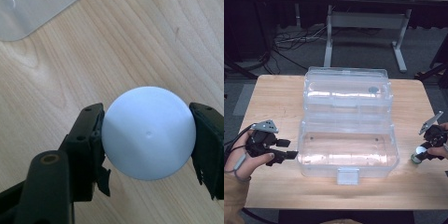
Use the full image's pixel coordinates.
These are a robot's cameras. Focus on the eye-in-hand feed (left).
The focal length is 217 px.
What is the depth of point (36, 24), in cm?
16.1
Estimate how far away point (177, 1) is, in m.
0.16
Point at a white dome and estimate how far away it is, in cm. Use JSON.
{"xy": [148, 129], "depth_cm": 8.7}
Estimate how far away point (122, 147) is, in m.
0.09
